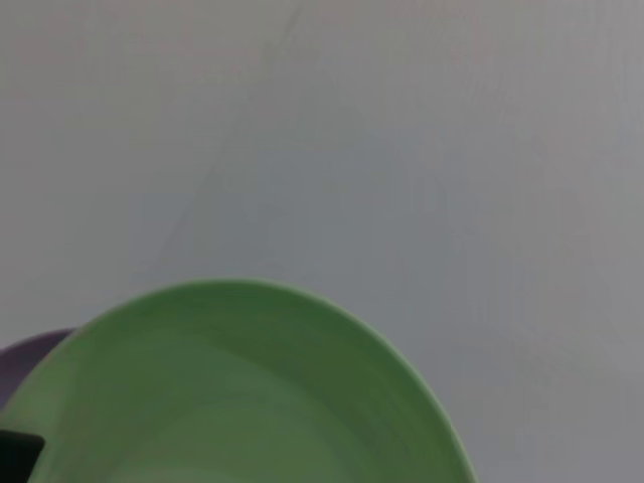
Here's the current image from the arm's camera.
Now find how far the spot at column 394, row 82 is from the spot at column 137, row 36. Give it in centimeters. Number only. 27.8
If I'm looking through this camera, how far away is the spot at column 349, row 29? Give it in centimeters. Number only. 62.6
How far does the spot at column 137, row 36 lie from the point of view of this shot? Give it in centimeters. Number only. 64.8
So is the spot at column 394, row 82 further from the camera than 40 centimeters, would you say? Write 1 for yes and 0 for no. 1
